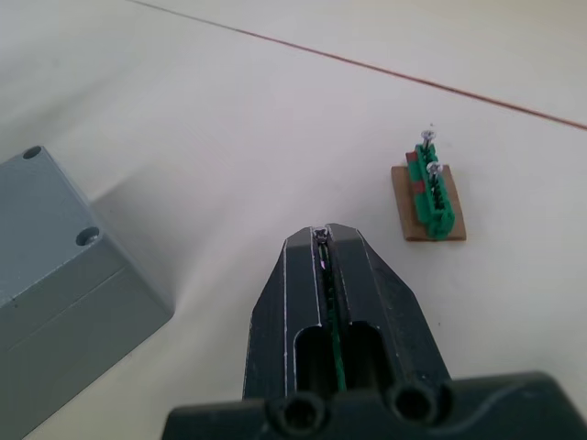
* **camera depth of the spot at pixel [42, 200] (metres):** 0.121
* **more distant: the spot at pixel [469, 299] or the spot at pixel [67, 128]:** spot at pixel [67, 128]
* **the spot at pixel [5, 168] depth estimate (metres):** 0.135
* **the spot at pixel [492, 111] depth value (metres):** 0.200
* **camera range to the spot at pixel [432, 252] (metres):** 0.148
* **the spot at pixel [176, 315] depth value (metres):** 0.145
